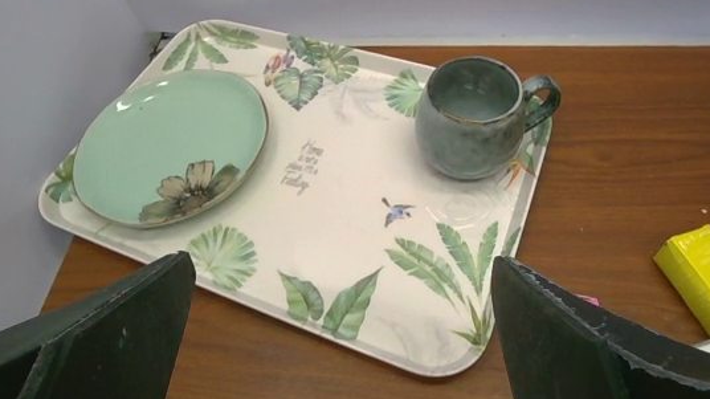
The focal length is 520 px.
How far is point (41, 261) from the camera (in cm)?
50.4
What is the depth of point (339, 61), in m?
0.588
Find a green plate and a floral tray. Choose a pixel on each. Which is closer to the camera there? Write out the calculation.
Green plate: pixel (176, 143), depth: about 52.5 cm
Floral tray: pixel (350, 243), depth: about 45.5 cm
Depths: 45.5 < 52.5
Answer: floral tray
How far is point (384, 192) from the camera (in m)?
0.482
